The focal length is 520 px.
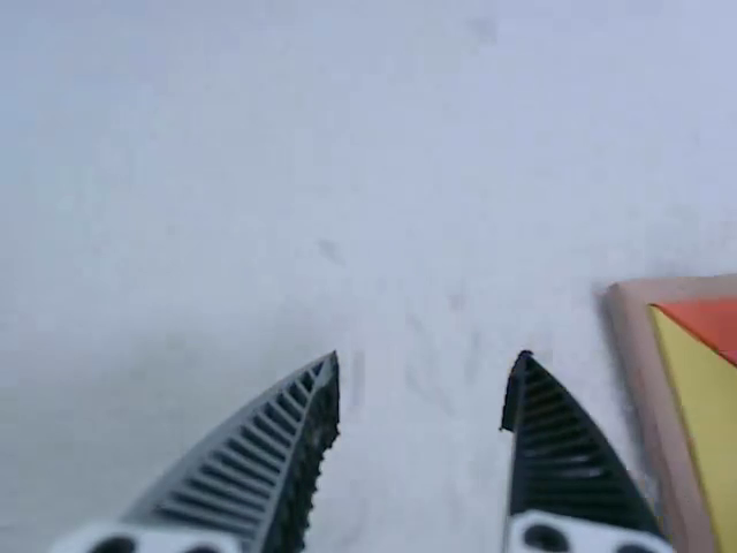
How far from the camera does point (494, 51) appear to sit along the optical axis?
8.57 inches

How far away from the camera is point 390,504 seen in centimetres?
16.7

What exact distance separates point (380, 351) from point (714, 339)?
11.8 centimetres

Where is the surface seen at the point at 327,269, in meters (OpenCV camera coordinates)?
(-0.015, -0.003, 0.190)

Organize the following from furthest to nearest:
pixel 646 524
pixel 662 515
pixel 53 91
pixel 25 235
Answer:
pixel 53 91 > pixel 25 235 > pixel 662 515 > pixel 646 524

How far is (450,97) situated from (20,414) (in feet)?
0.628

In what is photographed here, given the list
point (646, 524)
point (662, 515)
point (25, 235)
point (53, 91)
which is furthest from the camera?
point (53, 91)

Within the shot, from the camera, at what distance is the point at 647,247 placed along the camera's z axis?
194 millimetres

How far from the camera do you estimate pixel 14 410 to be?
168 mm

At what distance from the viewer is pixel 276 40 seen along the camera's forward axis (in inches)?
8.90

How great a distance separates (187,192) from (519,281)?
12.9 cm

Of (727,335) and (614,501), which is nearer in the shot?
(614,501)

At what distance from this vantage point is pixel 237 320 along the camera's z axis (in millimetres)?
182

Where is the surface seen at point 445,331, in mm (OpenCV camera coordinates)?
(28, 19, 186)

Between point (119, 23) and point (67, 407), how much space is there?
0.162 metres

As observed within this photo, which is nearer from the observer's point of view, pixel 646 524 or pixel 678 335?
pixel 646 524

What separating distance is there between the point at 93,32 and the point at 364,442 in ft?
0.667

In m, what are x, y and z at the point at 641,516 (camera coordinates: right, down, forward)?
(0.042, 0.037, 0.080)

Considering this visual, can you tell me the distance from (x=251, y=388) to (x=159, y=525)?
0.322 ft

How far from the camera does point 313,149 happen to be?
0.680 feet

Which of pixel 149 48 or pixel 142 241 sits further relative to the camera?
pixel 149 48

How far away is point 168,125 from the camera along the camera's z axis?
210mm

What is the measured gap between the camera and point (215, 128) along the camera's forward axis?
0.691ft
